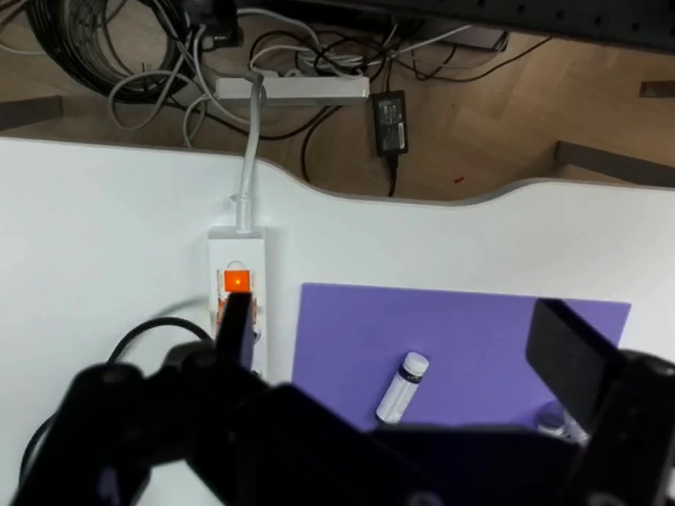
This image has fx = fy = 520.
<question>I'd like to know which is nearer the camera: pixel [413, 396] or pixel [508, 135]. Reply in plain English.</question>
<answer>Pixel [413, 396] is in front.</answer>
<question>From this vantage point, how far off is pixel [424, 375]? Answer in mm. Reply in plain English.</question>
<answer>About 525mm from the camera.</answer>
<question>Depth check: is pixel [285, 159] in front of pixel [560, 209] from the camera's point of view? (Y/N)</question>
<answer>N</answer>
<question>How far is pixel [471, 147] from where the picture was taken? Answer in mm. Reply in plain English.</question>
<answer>The camera is 1203mm from pixel [471, 147].</answer>
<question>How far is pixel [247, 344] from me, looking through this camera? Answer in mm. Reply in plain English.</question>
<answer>That's 132mm.</answer>
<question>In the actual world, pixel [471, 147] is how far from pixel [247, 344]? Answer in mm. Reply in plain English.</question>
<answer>Looks like 1150mm.</answer>
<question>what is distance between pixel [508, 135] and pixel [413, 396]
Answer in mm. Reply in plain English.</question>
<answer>My estimate is 849mm.</answer>
